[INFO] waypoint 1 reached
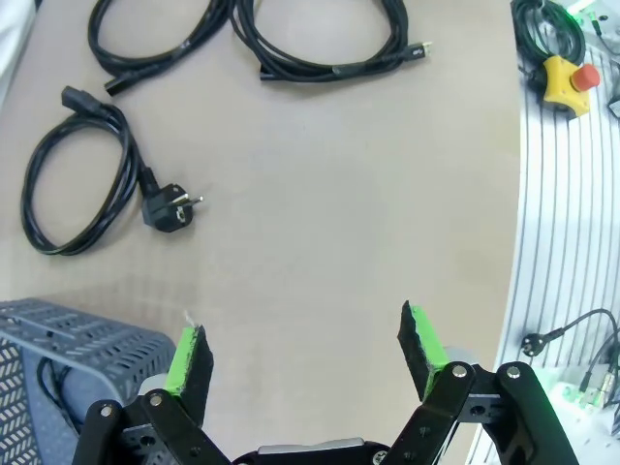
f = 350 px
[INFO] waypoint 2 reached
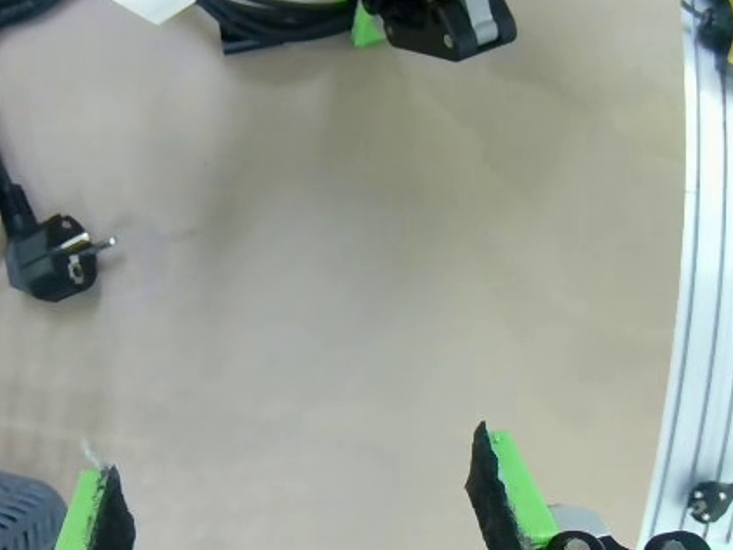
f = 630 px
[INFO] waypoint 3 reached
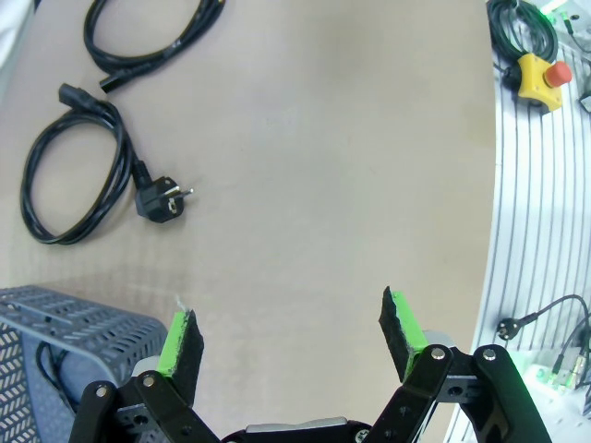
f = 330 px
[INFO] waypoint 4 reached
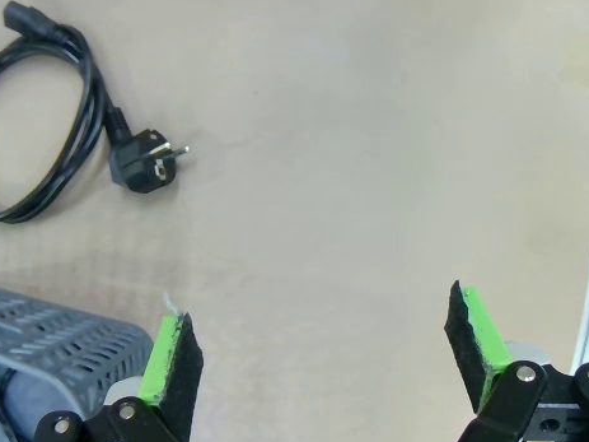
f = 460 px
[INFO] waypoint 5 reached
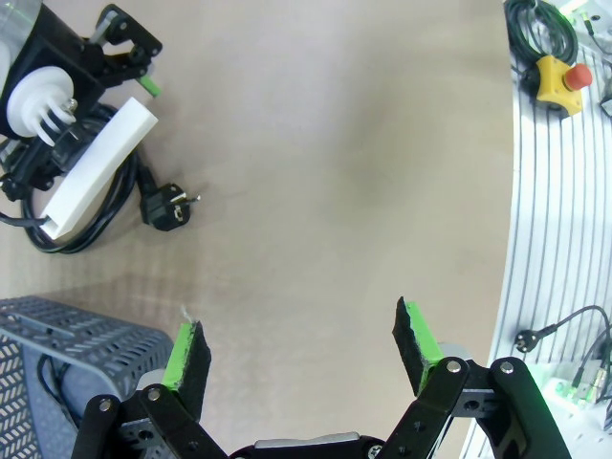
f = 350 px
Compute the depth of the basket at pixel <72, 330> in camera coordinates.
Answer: Roughly 230mm.
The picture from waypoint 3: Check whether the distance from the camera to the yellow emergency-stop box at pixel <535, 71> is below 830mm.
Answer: Yep.
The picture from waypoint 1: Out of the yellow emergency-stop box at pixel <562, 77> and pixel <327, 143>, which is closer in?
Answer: Pixel <327, 143> is nearer.
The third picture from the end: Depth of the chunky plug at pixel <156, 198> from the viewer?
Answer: The depth is 265mm.
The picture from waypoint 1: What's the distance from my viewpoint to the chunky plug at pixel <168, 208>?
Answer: It's roughly 264mm from the lens.
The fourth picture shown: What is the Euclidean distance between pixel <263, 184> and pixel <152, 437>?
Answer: Around 226mm, point to point.
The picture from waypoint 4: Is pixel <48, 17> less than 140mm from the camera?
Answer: Nope.
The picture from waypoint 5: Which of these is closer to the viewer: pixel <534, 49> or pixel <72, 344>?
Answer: Pixel <72, 344> is nearer the lens.
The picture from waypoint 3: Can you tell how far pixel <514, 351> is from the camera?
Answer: It's about 436mm away.
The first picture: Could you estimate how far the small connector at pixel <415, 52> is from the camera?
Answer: Maybe 282mm.
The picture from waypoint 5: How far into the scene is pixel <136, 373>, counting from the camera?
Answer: Around 210mm.
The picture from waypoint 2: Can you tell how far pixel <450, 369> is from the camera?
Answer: The camera is 301mm from pixel <450, 369>.
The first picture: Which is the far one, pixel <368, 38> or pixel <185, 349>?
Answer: Pixel <368, 38> is deeper.
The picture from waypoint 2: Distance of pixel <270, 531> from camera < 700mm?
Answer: Yep.
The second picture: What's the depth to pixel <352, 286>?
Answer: That's 298mm.
